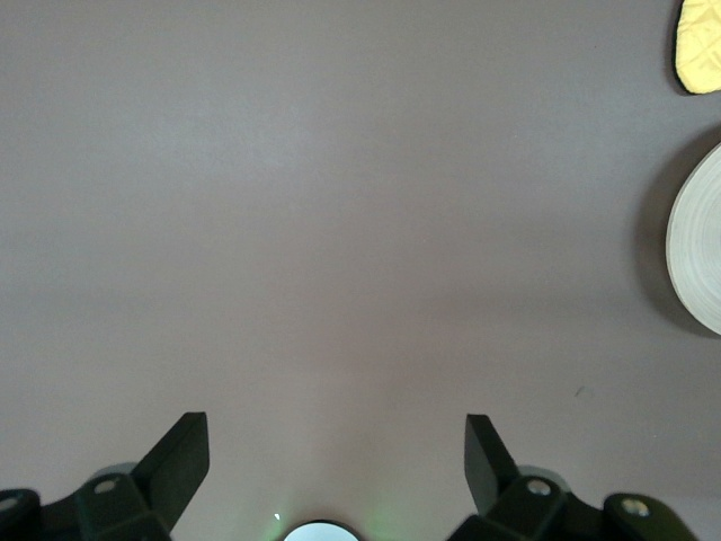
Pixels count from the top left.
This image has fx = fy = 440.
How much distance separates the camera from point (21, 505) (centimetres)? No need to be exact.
10 centimetres
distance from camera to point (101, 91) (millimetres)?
587 millimetres
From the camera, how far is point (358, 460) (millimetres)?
687 millimetres
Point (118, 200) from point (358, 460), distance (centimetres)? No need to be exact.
53 centimetres
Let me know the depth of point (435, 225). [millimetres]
603 millimetres
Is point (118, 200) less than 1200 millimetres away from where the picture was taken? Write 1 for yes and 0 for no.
1
